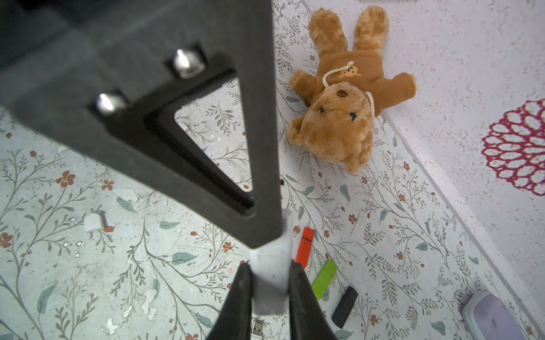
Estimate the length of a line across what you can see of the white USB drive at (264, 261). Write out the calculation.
Physical size: about 2.0 cm
Endpoints: (249, 261), (291, 262)
Size in the image = sqrt((291 - 249)^2 + (262 - 261)^2) = 42 px
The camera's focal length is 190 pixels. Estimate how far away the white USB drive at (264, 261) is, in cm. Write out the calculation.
Depth = focal length * physical size / size in the image = 190 * 2.0 / 42 = 9.0 cm
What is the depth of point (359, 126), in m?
0.289
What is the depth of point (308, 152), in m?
0.362
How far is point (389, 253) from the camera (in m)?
0.343
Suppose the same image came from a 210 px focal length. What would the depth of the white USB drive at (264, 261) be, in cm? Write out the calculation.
Depth = focal length * physical size / size in the image = 210 * 2.0 / 42 = 10.0 cm
